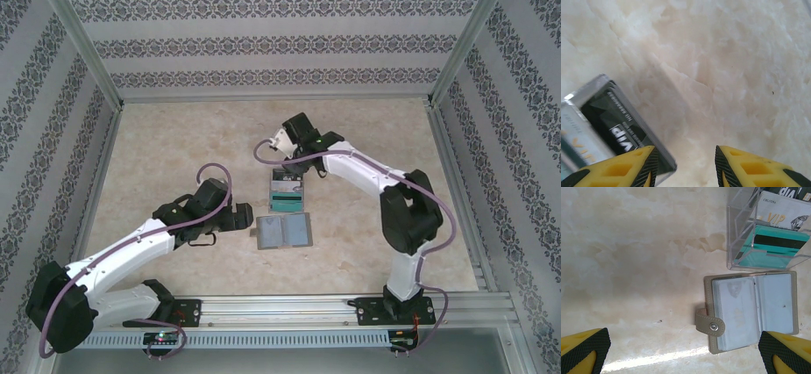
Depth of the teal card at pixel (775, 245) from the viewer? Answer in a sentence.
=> Seen from the camera, the teal card at pixel (775, 245) lies at a depth of 19.9 cm.
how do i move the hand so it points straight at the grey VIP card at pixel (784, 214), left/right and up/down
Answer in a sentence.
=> In the wrist camera view, aligning the jaws with the grey VIP card at pixel (784, 214) takes a move of 12.5 cm right and 6.4 cm up.
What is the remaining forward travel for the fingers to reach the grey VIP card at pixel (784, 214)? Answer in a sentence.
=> Depth-wise, along the approach, the grey VIP card at pixel (784, 214) lies in front of the fingers by 14.1 cm.
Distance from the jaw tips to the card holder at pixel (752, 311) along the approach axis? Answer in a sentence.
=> Along the gripper's pointing direction, the card holder at pixel (752, 311) lies ahead of the fingertips by 10.8 cm.
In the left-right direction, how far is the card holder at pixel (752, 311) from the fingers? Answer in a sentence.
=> The lateral offset of the card holder at pixel (752, 311) from the gripper fingertips is 9.7 cm right.
